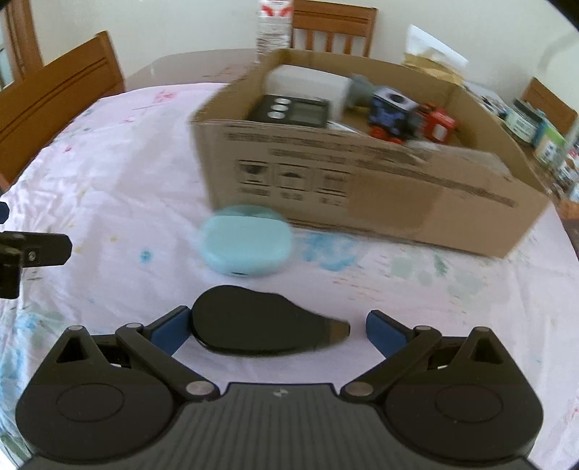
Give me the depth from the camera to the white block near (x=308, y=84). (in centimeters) 23.4 cm
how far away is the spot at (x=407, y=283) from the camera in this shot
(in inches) 6.5 in
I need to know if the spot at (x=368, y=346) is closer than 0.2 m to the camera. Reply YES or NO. YES
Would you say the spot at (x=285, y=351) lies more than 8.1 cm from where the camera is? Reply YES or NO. YES
